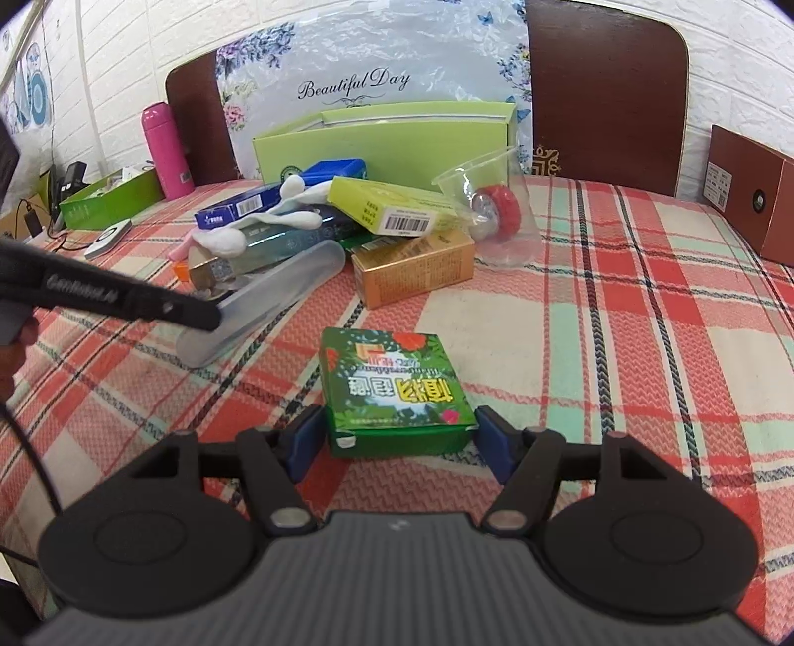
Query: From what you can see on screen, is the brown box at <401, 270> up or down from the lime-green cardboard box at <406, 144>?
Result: Down.
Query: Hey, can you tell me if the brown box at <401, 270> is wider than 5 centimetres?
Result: No.
